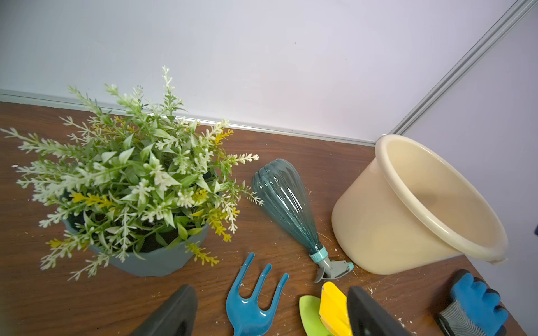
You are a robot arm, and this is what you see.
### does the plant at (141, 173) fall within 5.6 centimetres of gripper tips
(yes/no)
No.

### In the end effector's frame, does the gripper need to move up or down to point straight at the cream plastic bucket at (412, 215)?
Down.

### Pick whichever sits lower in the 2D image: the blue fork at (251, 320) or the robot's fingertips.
The blue fork at (251, 320).

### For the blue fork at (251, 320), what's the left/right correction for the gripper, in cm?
Left 2.4 centimetres.

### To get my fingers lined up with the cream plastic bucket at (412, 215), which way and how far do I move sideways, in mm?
Right 177 millimetres.

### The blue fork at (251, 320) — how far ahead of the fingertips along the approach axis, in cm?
Roughly 8.6 centimetres.

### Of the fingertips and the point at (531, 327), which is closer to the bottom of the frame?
The point at (531, 327).

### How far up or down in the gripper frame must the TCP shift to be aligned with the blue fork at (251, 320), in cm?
Down 18.5 centimetres.

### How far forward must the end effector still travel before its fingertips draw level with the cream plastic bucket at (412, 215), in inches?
Roughly 5.0 inches.

